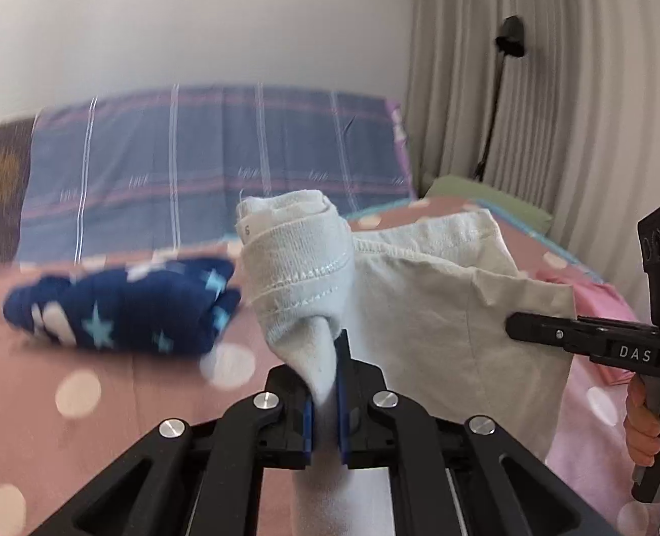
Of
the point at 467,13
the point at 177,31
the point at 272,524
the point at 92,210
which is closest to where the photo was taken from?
the point at 272,524

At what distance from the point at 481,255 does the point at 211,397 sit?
29.3 centimetres

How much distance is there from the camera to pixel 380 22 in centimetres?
119.6

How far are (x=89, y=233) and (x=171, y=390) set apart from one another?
0.714m

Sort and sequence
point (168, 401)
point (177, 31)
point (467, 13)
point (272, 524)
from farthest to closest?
point (467, 13) > point (177, 31) > point (168, 401) > point (272, 524)

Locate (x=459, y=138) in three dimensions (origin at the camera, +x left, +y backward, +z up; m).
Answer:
(-0.612, -1.293, 0.606)

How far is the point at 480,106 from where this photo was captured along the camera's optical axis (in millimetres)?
1162

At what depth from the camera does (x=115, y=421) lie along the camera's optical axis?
24.2 centimetres

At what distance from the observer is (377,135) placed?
3.995 feet

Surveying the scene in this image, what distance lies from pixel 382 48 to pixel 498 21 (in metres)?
0.615

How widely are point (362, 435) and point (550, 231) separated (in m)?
1.297

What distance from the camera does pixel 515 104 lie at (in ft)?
3.203

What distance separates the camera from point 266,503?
0.678 feet

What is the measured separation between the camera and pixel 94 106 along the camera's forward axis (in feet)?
2.385

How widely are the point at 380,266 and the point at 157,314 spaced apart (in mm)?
264

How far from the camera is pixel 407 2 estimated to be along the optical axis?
1.197 m

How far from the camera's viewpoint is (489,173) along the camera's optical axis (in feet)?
3.928

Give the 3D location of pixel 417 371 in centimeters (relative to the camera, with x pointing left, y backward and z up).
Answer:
(-5.4, -18.1, -6.5)

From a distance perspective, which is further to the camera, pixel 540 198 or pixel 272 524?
pixel 540 198

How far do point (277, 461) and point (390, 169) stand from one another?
1.276 metres

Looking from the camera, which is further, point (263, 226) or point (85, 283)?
point (85, 283)

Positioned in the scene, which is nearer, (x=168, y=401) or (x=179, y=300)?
(x=168, y=401)

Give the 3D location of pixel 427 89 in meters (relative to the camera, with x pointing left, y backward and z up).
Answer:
(-0.511, -1.373, 0.923)
